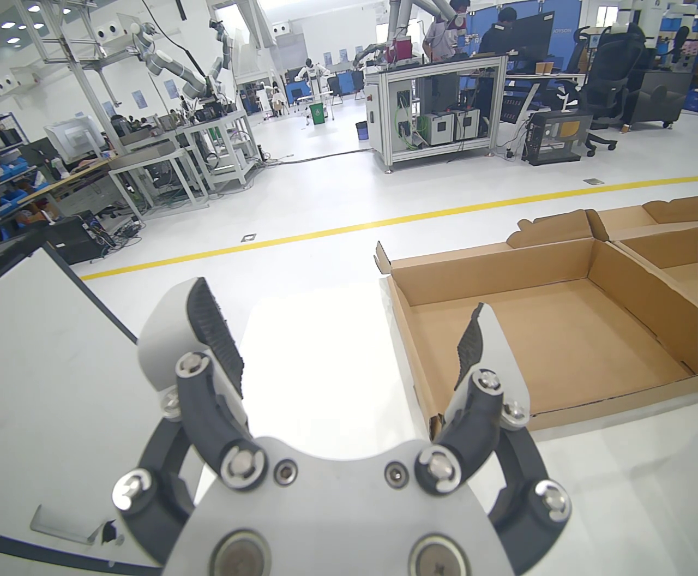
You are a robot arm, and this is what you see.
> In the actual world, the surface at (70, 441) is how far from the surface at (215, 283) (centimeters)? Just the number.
162.4
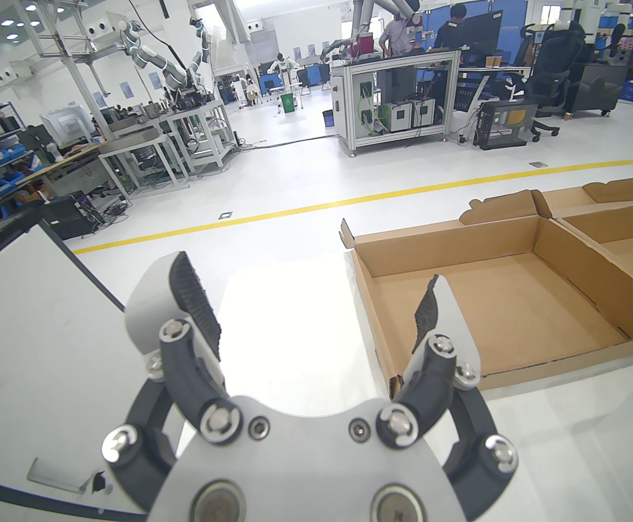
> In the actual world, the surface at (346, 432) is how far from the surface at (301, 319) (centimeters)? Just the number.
32.1
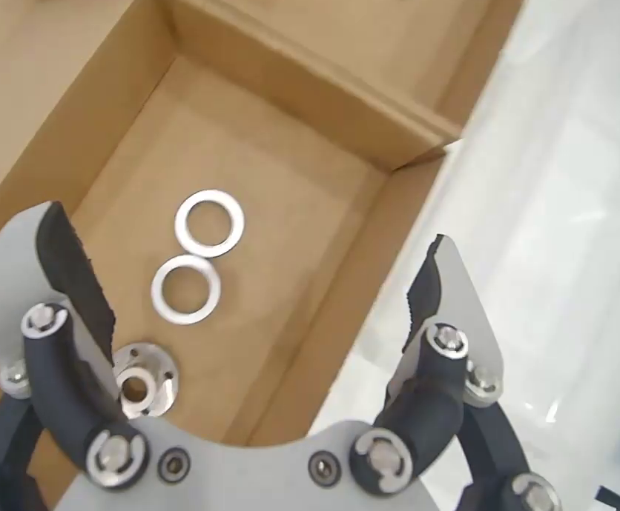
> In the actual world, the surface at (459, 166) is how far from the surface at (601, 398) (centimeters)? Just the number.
24.3
